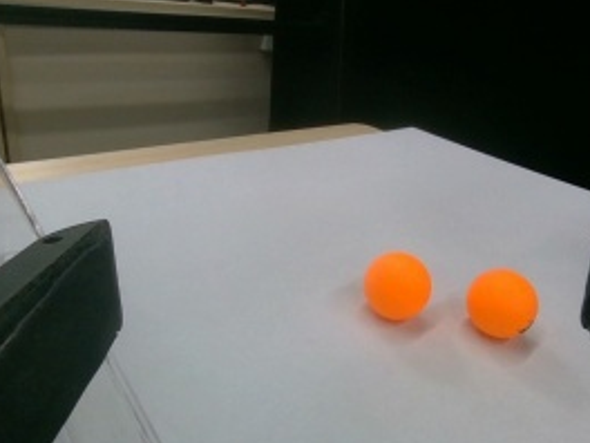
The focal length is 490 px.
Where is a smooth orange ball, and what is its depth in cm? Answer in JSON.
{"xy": [398, 285], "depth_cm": 27.4}
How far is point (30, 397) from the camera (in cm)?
6.2
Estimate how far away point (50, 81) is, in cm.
140.6
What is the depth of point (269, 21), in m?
1.42
